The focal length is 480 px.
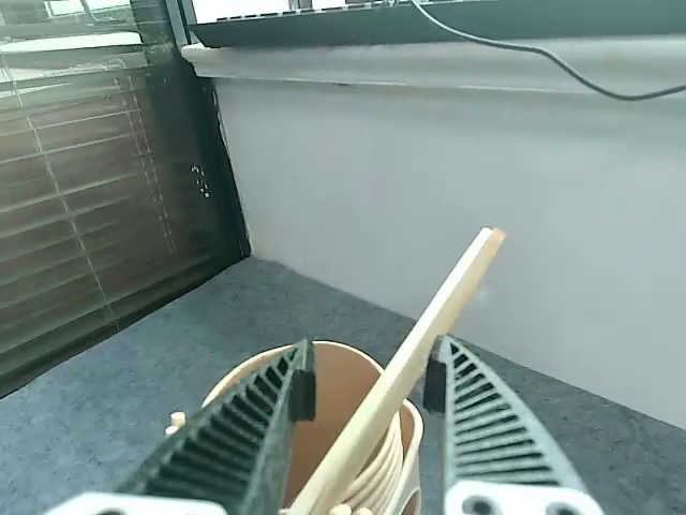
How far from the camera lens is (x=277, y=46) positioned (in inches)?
16.72

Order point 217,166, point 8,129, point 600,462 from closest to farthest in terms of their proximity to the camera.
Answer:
point 600,462 → point 8,129 → point 217,166

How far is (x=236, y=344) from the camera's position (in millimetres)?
500

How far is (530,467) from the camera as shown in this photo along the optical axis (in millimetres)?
81

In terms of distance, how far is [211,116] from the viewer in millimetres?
573

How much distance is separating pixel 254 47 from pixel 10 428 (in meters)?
0.408

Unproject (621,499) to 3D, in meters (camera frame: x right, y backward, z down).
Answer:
(0.175, -0.319, 0.159)

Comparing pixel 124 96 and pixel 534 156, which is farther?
pixel 124 96

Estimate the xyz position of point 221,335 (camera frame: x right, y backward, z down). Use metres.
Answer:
(-0.143, -0.515, 0.082)

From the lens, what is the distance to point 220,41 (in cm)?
46.2

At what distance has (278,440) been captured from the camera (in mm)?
95

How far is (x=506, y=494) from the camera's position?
0.072 m

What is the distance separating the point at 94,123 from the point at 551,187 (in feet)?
1.424

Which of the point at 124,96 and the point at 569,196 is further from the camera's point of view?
the point at 124,96

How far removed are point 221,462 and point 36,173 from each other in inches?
19.04

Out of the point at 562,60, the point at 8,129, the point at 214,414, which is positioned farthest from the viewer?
the point at 8,129

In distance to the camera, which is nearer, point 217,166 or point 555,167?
point 555,167

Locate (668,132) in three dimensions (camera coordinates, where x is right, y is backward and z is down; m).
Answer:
(0.178, -0.275, -0.071)

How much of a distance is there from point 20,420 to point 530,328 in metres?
0.459

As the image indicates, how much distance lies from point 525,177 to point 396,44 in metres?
0.131

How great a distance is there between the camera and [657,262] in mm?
313

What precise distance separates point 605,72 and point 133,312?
0.529 m

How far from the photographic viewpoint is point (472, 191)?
382mm
